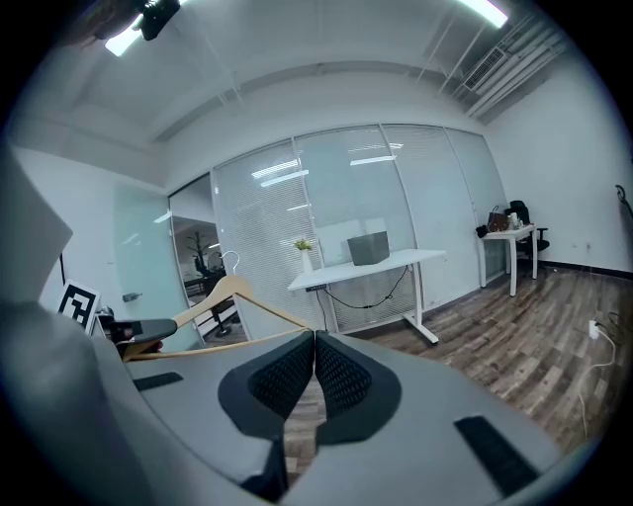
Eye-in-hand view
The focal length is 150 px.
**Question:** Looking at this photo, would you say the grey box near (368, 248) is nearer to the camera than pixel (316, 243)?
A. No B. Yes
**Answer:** B. Yes

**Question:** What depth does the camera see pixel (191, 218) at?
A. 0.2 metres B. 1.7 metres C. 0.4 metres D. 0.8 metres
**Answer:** B. 1.7 metres

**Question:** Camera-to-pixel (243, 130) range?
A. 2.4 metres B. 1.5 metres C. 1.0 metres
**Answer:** B. 1.5 metres

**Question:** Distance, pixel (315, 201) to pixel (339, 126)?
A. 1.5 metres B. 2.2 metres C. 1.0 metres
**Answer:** C. 1.0 metres

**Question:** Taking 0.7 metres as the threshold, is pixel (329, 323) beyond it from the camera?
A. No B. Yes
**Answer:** B. Yes

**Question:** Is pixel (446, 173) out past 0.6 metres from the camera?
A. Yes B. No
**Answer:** A. Yes

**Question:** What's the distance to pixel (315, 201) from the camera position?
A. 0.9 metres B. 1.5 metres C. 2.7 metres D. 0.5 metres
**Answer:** B. 1.5 metres

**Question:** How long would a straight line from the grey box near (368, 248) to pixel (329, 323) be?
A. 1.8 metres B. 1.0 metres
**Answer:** B. 1.0 metres

